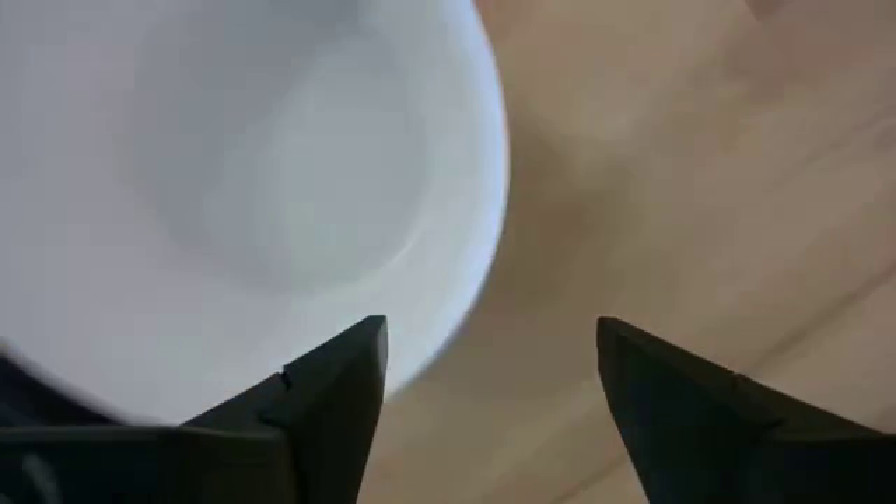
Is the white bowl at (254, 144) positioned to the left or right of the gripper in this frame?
Left.

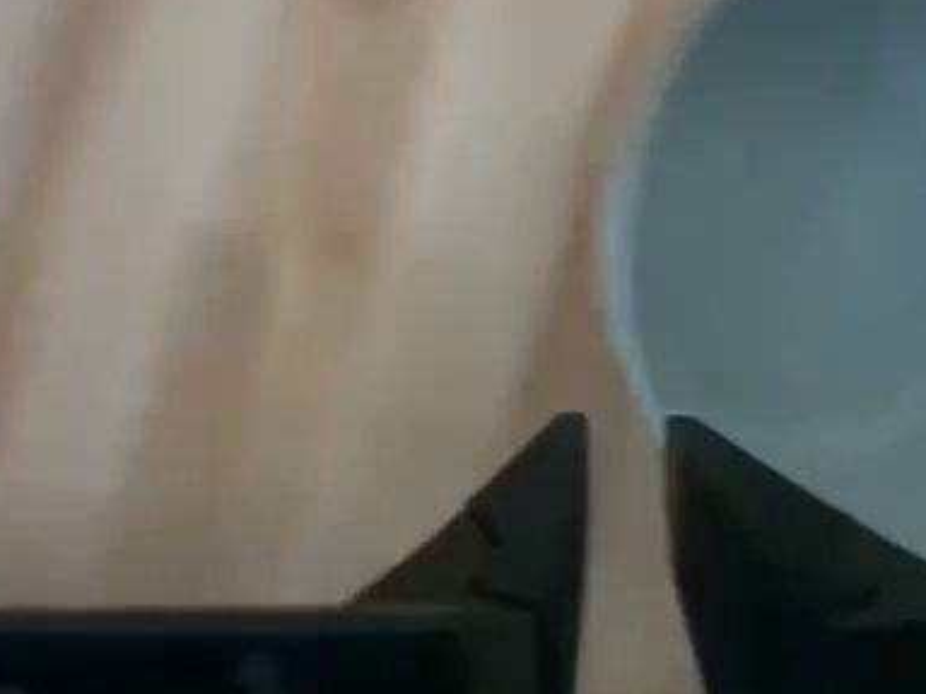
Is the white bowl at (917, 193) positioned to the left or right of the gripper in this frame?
Right.

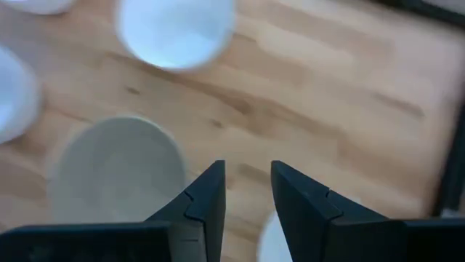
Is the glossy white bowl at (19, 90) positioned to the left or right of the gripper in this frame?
Left.

